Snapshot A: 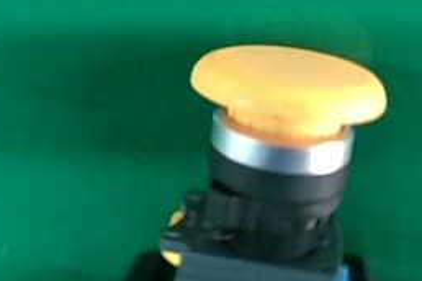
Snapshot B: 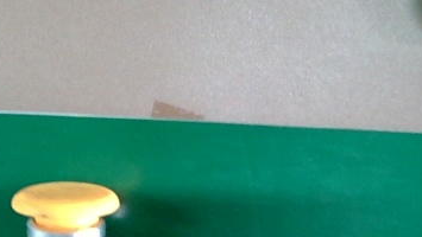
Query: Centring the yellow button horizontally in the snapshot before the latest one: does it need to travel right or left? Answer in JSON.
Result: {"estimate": "left"}
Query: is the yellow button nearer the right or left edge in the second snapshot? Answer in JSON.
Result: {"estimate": "left"}
